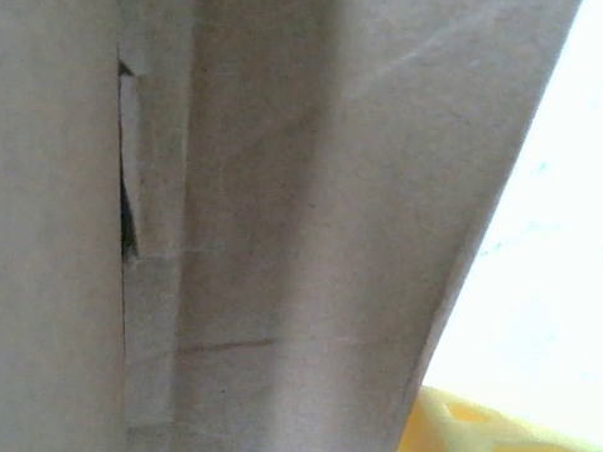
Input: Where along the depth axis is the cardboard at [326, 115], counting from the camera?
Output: 61 millimeters
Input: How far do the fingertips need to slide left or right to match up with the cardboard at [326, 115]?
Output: Right: 8 millimeters
